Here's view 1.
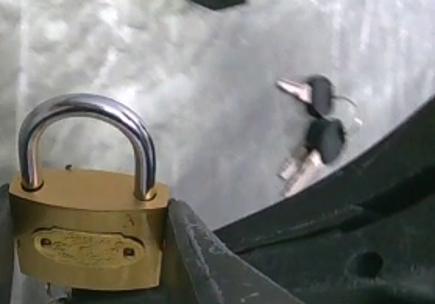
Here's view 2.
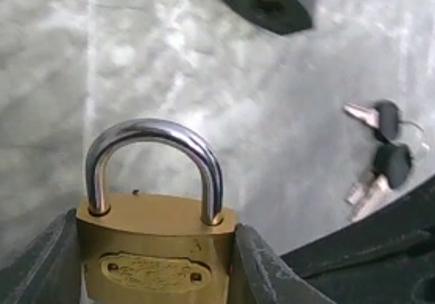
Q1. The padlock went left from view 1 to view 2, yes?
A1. No

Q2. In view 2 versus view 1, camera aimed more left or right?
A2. Left

